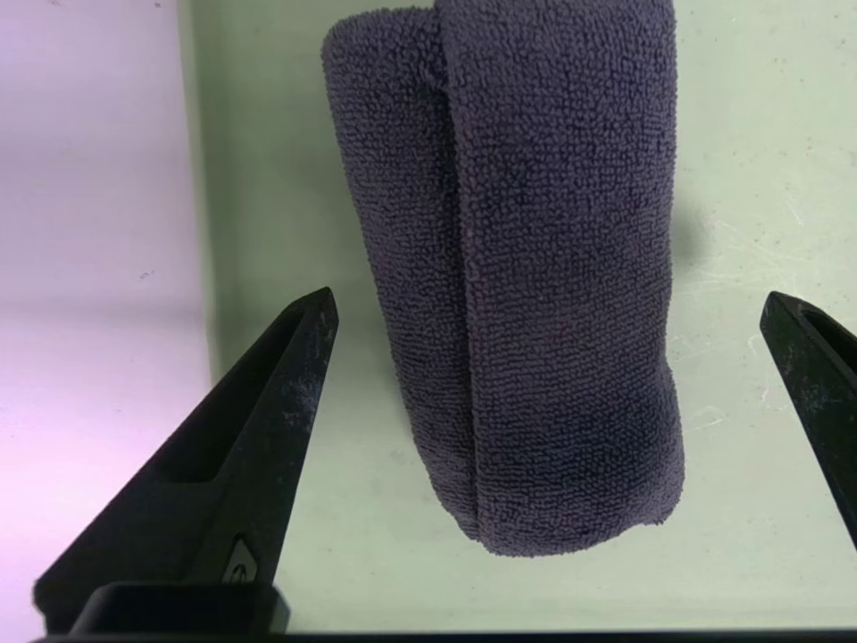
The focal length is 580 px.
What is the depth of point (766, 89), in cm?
13.7
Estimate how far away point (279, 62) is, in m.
0.13
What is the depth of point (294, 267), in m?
0.14
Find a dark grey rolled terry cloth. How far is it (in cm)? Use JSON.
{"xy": [529, 267], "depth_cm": 10.2}
